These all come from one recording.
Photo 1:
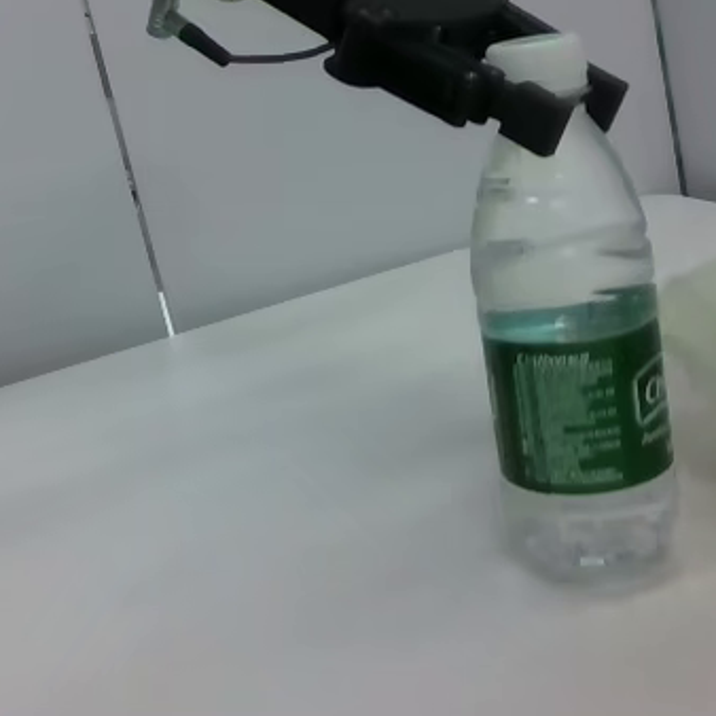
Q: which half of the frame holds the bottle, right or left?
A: right
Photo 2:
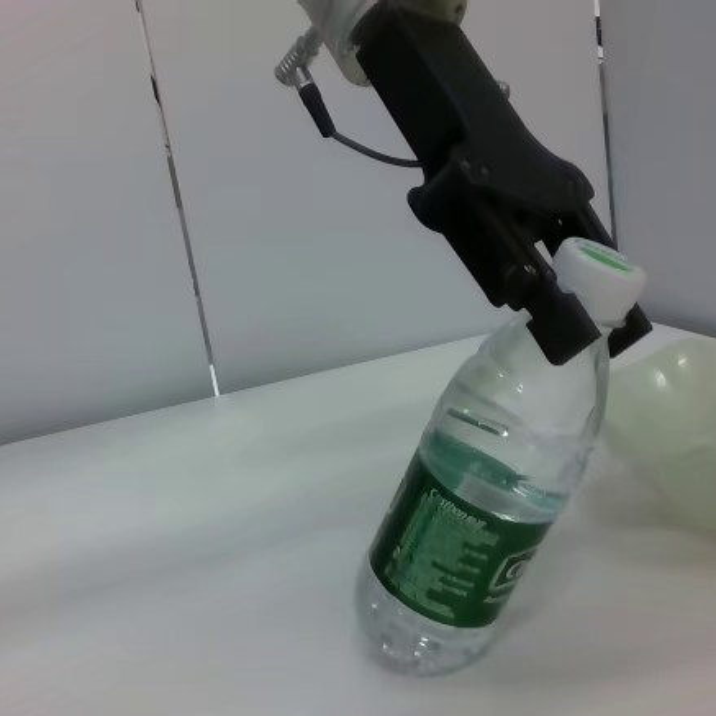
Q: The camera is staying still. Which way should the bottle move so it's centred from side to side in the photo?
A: left
